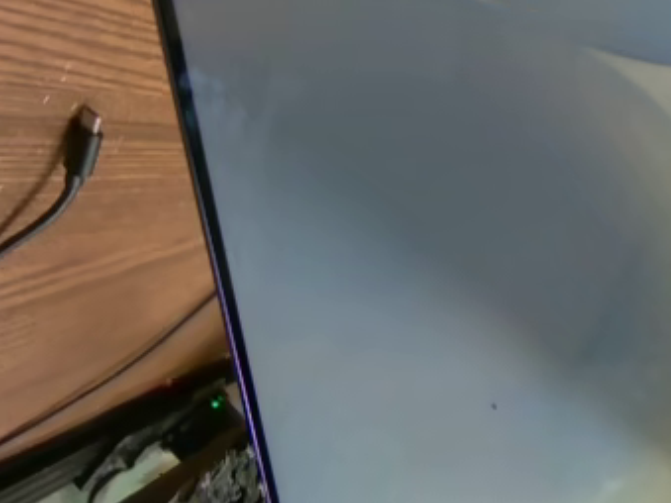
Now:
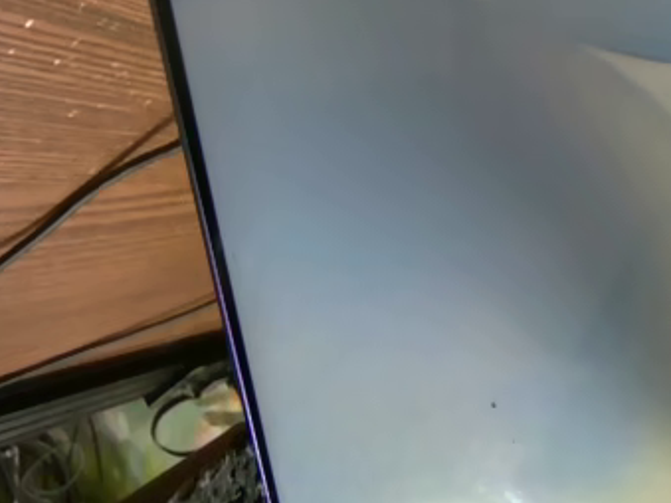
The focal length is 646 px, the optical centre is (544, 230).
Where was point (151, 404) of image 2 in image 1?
[82, 487]
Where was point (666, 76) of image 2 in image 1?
moved
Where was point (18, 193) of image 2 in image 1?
out of view
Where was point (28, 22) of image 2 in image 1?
out of view
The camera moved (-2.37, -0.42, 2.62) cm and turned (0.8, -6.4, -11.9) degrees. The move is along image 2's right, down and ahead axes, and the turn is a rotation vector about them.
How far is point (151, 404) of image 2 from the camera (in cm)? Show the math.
Match in image 1: (82, 487)
Lens distortion: too large to triangulate
Estimated depth ≈ 50.0 cm
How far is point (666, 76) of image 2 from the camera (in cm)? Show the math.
Match in image 1: it moved, so can't triangulate
Estimated depth ≈ 6.3 cm
